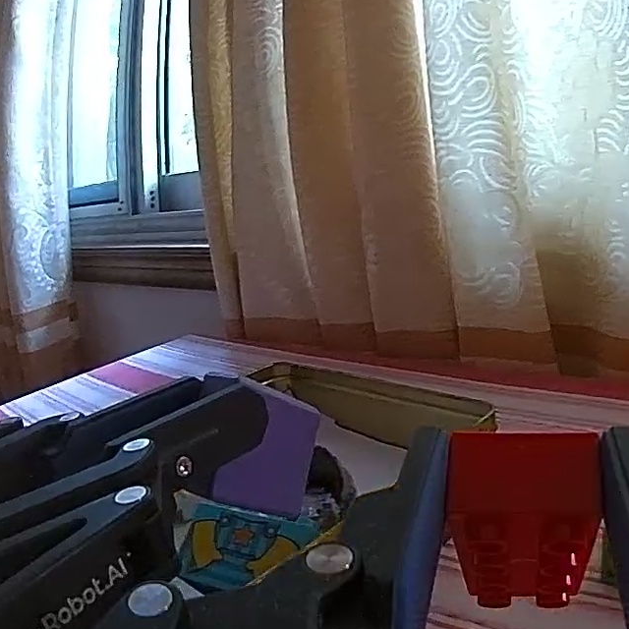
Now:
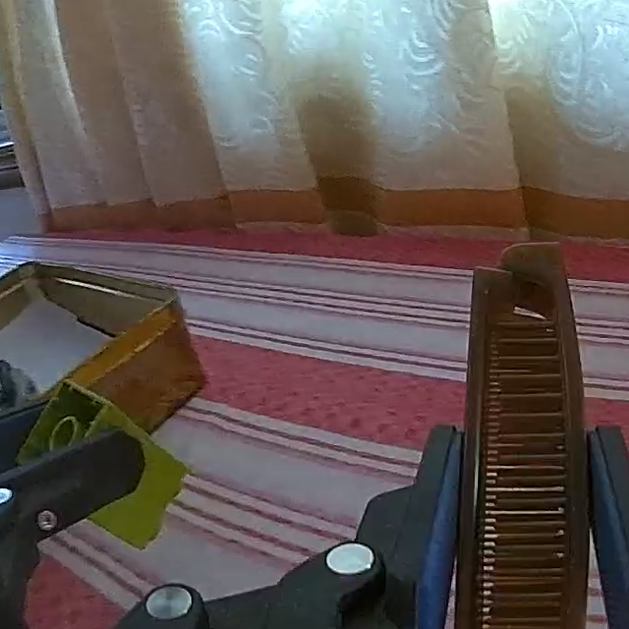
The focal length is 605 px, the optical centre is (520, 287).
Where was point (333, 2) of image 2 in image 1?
[575, 169]
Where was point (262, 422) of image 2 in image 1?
hidden
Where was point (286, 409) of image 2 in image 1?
hidden
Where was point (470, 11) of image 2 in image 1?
out of view
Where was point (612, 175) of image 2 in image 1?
out of view
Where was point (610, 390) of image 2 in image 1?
out of view
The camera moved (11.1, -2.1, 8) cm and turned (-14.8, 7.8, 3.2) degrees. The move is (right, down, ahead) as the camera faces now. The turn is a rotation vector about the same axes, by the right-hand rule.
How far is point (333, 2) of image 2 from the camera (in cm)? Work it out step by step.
Match in image 1: (575, 169)
Lens distortion: too large to triangulate
Depth by eye ≈ 39.9 cm
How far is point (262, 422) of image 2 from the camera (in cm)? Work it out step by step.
Match in image 1: hidden, so can't triangulate
Depth by eye ≈ 26.1 cm
